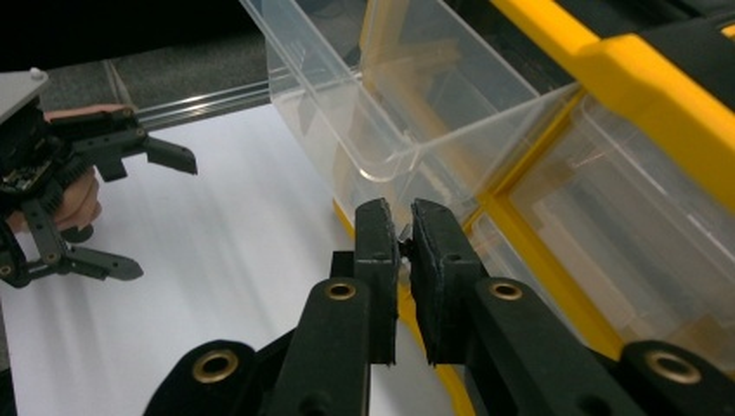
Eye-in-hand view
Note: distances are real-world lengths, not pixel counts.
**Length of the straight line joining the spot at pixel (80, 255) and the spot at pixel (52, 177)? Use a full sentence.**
The segment joining the spot at pixel (80, 255) and the spot at pixel (52, 177) has a length of 69 millimetres.

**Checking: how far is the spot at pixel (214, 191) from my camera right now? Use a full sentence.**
Along the camera's viewing axis, the spot at pixel (214, 191) is 425 millimetres out.

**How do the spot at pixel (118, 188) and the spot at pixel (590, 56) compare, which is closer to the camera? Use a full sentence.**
Between the spot at pixel (118, 188) and the spot at pixel (590, 56), the one more in the foreground is the spot at pixel (590, 56).

